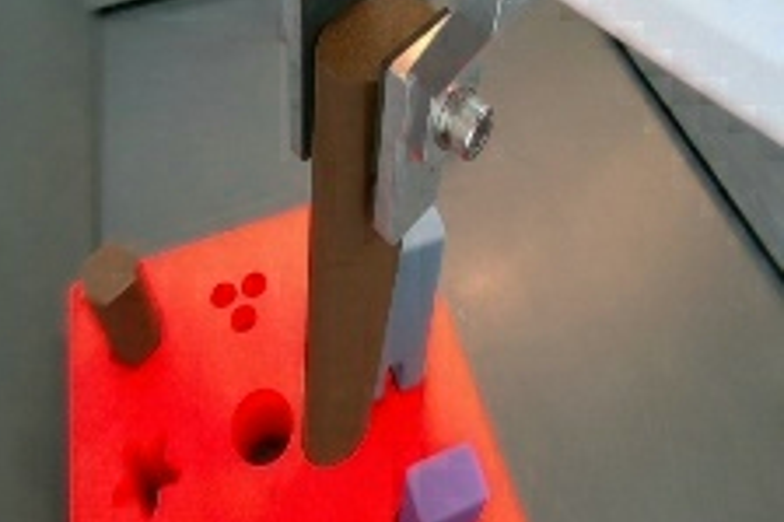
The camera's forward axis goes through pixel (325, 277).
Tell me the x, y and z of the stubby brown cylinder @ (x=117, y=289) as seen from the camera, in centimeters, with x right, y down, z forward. -11.3, 0.5, 29.5
